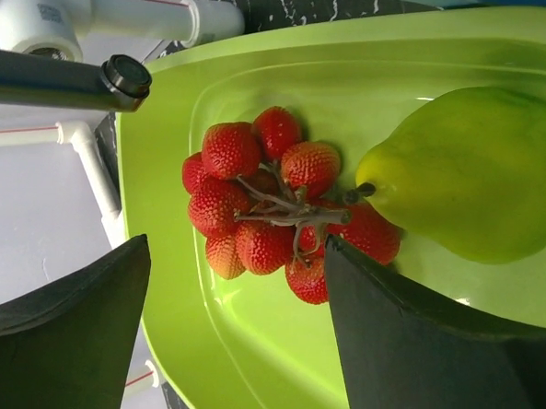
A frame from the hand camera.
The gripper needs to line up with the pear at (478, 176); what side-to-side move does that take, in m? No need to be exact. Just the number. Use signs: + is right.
+0.09

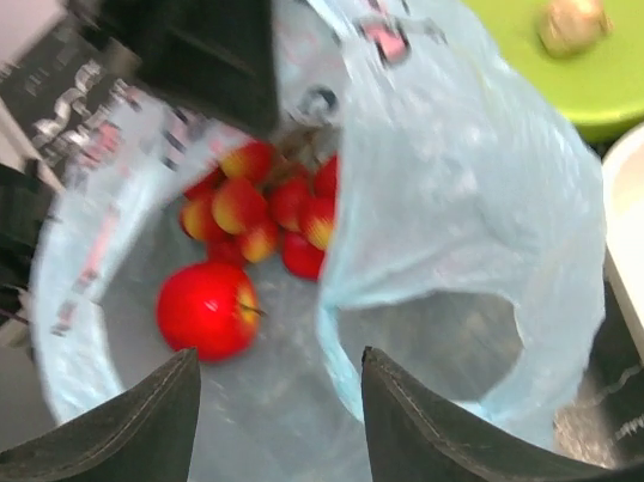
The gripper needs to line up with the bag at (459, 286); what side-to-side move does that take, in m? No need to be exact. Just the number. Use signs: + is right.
+0.08

